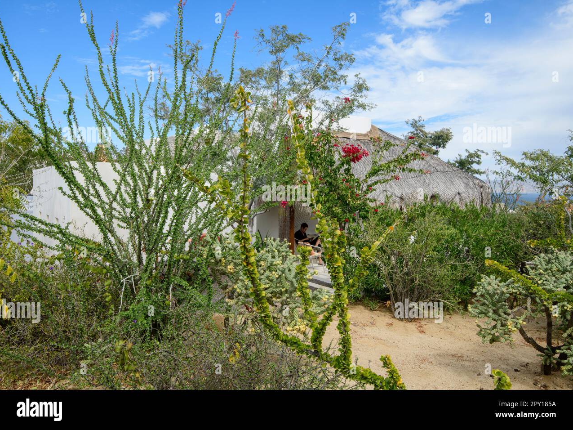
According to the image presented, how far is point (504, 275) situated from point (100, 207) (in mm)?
4704

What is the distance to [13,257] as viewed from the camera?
4.77 metres

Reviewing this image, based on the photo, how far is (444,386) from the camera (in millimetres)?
4169

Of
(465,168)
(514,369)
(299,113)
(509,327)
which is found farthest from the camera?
(465,168)

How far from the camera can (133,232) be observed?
398 centimetres

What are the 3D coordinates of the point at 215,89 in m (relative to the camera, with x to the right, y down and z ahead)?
(-2.40, -4.22, 13.47)

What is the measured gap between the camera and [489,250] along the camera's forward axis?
675 centimetres

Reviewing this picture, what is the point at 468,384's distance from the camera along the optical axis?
4228 millimetres

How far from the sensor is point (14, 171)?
1547cm

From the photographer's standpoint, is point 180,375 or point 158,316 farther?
point 158,316

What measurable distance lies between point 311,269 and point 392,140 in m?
8.98

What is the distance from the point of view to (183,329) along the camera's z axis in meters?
3.57

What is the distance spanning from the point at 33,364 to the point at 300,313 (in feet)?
9.28

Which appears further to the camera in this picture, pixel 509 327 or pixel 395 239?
pixel 395 239

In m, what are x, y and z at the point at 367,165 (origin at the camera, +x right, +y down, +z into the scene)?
(2.79, -1.72, 13.86)

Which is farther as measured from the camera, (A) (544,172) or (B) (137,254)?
(A) (544,172)

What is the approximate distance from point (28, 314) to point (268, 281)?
101 inches

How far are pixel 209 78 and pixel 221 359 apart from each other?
1129 centimetres

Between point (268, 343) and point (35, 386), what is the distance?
85.9 inches

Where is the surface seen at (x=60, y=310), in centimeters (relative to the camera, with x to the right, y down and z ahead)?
(-224, 95, 397)

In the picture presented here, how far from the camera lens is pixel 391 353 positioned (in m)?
5.00

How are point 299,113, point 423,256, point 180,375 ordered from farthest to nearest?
point 299,113, point 423,256, point 180,375

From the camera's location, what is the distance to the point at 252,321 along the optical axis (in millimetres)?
3726
